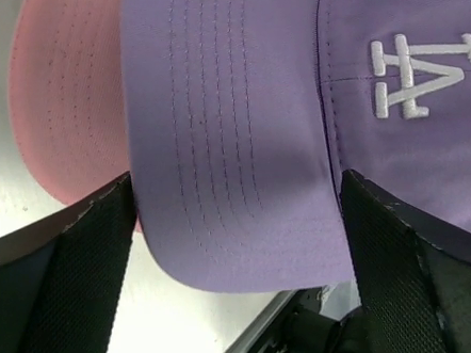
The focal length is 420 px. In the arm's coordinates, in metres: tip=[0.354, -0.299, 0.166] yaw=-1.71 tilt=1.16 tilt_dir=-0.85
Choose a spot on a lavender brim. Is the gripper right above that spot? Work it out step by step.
Lavender brim: pixel (218, 106)
Spot straight below the gripper: (233, 173)
Error right in the image ≈ -0.010 m
Error up in the image ≈ 0.025 m
Image right, in the arm's axes = (cos(yaw), sin(yaw)) = (cos(-1.71), sin(-1.71)) = (-0.139, -0.990)
Image up, in the arm's axes = (-sin(yaw), cos(yaw)) = (0.990, -0.139)
Move = error right × image right + error up × image up = -0.010 × (-0.139, -0.990) + 0.025 × (0.990, -0.139) = (0.026, 0.006) m
Target = tip + move = (0.354, -0.299) + (0.026, 0.006) = (0.380, -0.293) m
Length of the move = √(0.026² + 0.006²) = 0.027 m
Lined up (within 0.02 m)? 0.027 ≥ 0.02, so no
